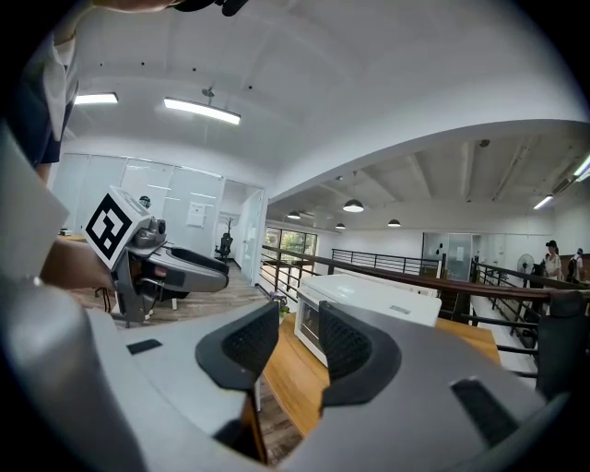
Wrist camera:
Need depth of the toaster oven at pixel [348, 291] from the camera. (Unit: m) 0.4
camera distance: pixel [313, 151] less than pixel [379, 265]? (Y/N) Y.
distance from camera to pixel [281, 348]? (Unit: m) 0.4
